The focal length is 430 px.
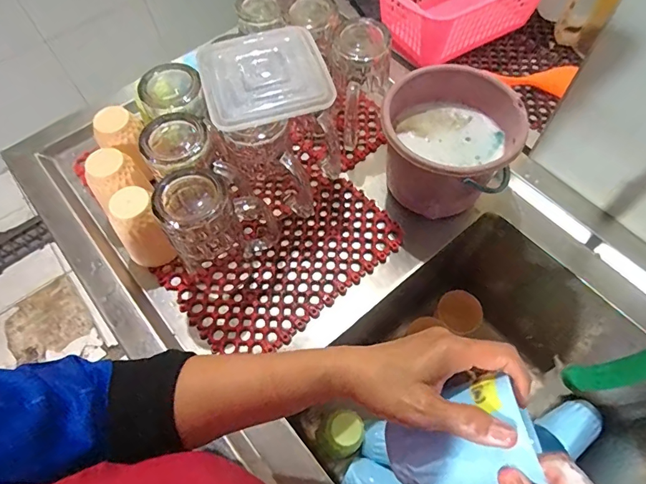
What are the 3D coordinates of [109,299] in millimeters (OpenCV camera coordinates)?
(-269, 72, 536)

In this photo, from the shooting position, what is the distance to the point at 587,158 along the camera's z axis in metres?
0.564

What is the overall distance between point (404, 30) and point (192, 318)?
2.062 ft

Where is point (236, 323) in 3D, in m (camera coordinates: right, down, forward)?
(-0.110, 0.103, 0.538)

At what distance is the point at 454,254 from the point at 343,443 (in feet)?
1.129

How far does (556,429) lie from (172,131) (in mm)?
731

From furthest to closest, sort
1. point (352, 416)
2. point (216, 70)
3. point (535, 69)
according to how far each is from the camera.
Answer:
point (535, 69), point (352, 416), point (216, 70)

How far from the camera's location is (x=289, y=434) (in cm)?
47.8

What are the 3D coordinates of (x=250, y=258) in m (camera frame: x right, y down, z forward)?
(-0.098, 0.022, 0.578)

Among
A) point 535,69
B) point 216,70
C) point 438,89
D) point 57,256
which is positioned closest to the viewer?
point 216,70

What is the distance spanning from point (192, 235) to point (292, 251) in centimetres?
17.4

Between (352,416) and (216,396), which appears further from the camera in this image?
(352,416)

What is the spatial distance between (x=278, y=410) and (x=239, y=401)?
1.29 inches

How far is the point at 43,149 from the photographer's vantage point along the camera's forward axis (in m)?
0.665

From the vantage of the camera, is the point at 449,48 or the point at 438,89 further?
the point at 449,48

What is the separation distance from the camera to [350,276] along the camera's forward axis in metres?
0.566

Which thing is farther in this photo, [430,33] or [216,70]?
[430,33]

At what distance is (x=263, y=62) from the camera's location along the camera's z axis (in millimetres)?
510

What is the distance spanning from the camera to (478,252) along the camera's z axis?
0.719m

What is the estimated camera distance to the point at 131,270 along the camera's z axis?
57.8 centimetres

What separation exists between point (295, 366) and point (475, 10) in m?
0.626

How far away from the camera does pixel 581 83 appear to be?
0.514 meters

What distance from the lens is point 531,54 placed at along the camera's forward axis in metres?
0.756
